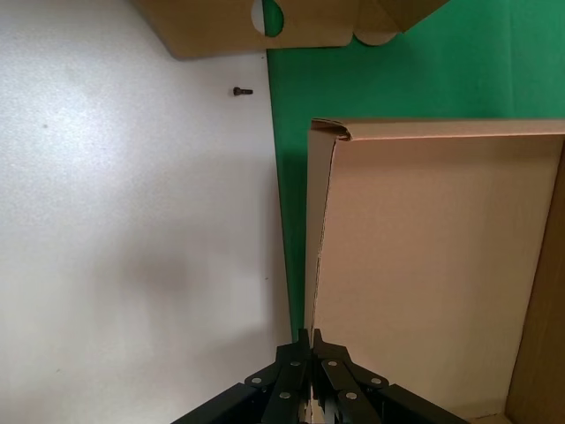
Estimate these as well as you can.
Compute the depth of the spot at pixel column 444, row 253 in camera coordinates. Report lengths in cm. It's about 21.2 cm away.
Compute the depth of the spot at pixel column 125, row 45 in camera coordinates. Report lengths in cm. It's about 19.6 cm away.
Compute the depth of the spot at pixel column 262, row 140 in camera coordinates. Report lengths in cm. It's about 24.0 cm away.
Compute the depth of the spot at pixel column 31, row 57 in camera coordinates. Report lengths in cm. It's about 17.5 cm away.
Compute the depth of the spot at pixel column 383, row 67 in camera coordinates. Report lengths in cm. It's about 27.3 cm away.
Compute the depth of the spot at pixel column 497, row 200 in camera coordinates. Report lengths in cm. It's about 21.1 cm away.
